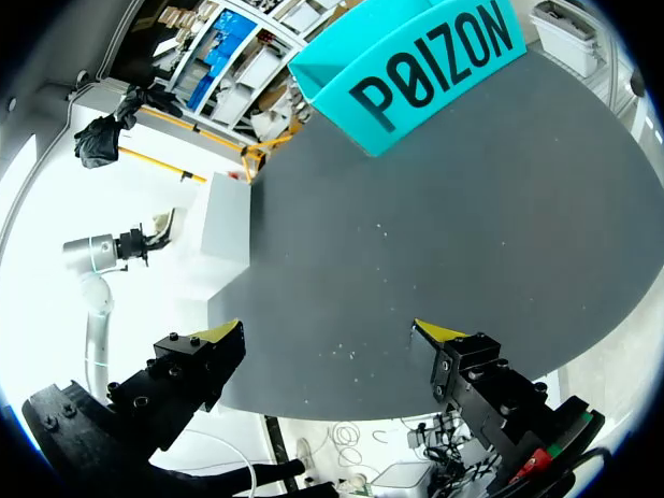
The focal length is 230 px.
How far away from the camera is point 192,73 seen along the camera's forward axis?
5.240 feet

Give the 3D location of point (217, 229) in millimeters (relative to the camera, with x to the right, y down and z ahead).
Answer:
(-296, -50, 536)

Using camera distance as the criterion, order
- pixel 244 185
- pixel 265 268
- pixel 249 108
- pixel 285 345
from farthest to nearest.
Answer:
1. pixel 249 108
2. pixel 244 185
3. pixel 265 268
4. pixel 285 345

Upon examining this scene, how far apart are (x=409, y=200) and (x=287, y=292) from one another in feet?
0.933

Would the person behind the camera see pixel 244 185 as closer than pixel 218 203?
No

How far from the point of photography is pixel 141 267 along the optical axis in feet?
3.861

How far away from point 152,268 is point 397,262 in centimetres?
166.8

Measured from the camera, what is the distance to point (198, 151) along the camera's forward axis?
184.7 cm

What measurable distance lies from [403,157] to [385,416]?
380mm

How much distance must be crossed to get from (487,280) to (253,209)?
0.609 metres

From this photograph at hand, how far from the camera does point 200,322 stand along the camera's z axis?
1391mm

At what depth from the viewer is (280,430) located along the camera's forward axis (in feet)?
4.365

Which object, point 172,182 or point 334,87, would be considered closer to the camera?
point 334,87

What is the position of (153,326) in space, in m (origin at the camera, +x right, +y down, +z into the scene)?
(-1.186, 0.521, 1.098)

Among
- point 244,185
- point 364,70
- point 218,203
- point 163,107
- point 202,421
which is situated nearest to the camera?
point 364,70

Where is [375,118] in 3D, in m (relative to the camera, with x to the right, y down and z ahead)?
(0.064, -0.190, 0.290)

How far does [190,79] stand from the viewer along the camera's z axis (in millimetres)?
1645

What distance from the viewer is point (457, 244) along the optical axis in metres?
0.242

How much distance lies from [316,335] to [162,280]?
149.7 cm

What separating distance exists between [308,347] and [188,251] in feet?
1.461

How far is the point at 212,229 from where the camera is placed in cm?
52.3

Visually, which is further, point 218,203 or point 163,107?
point 163,107

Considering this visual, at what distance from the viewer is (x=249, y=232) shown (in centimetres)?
61.3
